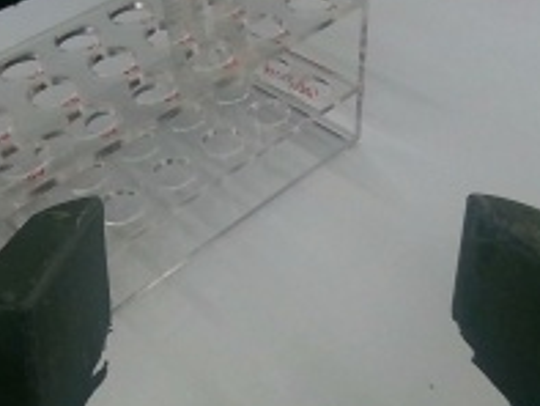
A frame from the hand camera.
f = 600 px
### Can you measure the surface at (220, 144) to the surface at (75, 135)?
6.5 centimeters

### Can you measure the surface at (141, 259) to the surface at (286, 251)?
5.7 centimeters

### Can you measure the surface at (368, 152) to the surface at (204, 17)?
9.3 centimeters

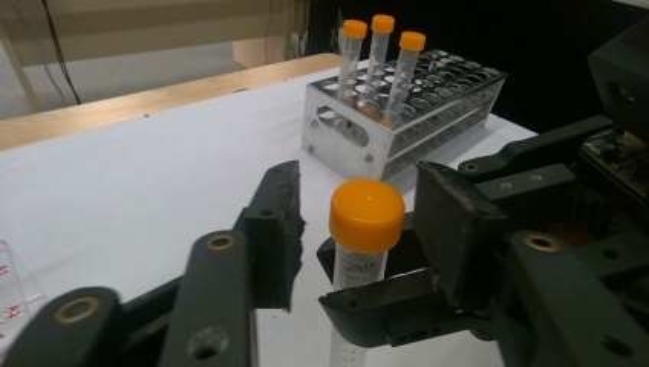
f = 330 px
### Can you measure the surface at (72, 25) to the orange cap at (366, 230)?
151.2 centimeters

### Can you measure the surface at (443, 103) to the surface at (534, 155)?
20.5 centimeters

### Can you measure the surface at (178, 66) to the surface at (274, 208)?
231.8 centimeters

